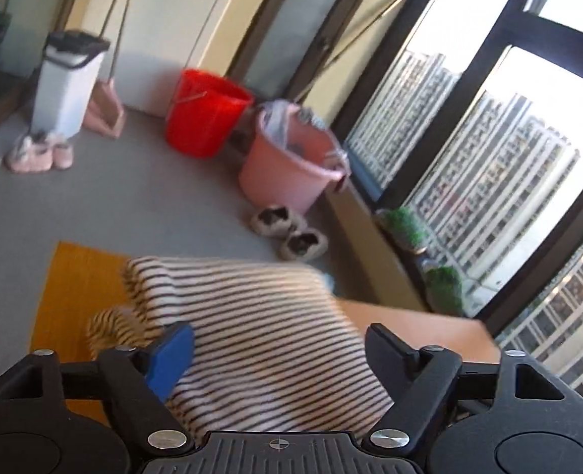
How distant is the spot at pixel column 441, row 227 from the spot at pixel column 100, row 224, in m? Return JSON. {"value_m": 1.160}
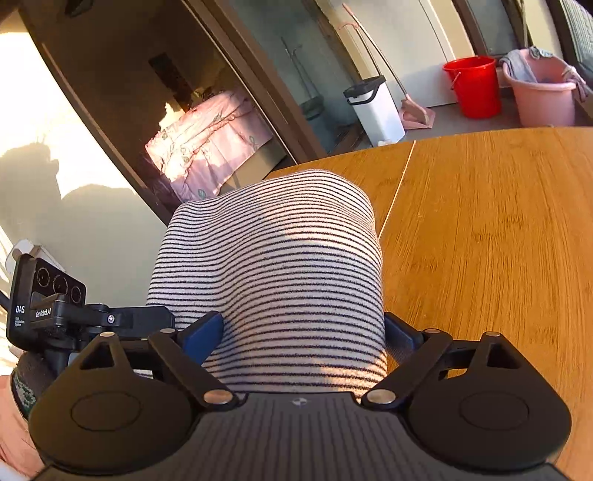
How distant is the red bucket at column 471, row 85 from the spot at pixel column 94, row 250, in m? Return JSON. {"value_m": 1.779}
